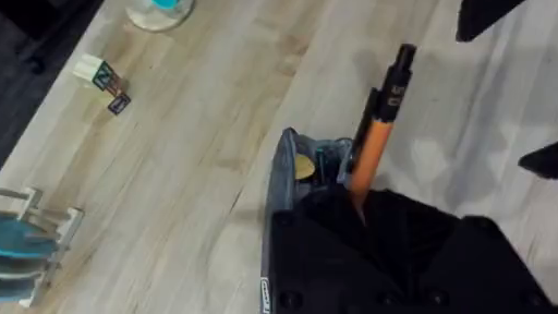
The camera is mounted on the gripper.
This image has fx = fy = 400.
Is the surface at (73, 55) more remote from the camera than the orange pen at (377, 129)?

yes

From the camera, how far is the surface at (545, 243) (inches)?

The estimated depth of the surface at (545, 243) from the camera is 18.2 in.

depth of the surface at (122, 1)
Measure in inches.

Relative to the camera, the surface at (122, 1) sits at a depth of 23.1 in.

